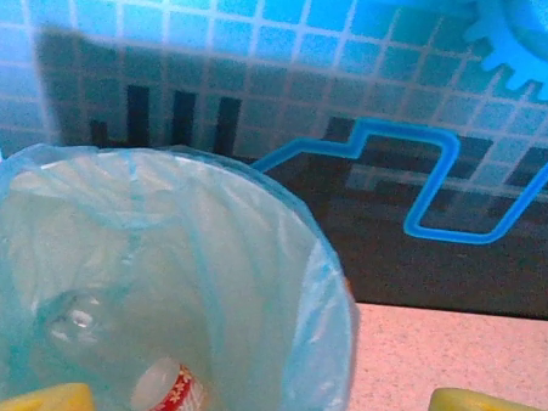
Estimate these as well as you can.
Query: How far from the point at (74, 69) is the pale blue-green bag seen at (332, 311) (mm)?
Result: About 312 millimeters.
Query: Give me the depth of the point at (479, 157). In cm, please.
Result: 51.1 centimeters or so.
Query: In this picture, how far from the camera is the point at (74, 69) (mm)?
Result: Its depth is about 420 millimeters.
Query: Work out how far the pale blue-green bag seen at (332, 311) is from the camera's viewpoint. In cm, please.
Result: Roughly 29.2 centimeters from the viewpoint.
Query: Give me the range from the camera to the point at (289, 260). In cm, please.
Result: That's 33.3 centimeters.
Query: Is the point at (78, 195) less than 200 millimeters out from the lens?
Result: No
